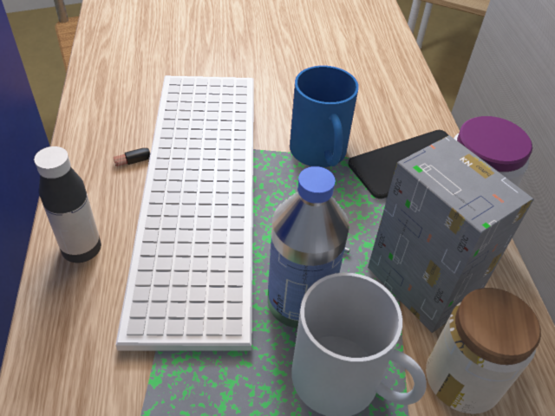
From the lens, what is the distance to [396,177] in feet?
1.73

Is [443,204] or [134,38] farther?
[134,38]

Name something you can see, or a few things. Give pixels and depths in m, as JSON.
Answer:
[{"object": "plug", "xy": [133, 157], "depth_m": 0.725}, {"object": "bottle", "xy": [67, 205], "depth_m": 0.562}]

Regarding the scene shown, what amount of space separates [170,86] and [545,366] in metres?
0.59

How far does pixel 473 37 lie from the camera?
2674mm

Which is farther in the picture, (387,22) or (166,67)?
(387,22)

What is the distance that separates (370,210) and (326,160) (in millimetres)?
83

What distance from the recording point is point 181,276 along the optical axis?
23.64 inches

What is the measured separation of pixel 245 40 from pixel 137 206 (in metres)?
0.39

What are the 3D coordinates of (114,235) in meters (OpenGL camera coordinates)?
(-0.187, -0.031, -0.656)

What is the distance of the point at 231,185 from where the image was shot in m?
0.69

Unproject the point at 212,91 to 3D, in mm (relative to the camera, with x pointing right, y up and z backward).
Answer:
(-91, 165, -812)

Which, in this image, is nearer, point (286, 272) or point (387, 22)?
point (286, 272)

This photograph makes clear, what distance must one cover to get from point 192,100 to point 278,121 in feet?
0.41

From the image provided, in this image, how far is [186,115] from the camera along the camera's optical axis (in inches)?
30.46

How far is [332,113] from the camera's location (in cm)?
67.8

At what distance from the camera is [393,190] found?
1.775 ft

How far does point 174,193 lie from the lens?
678 millimetres
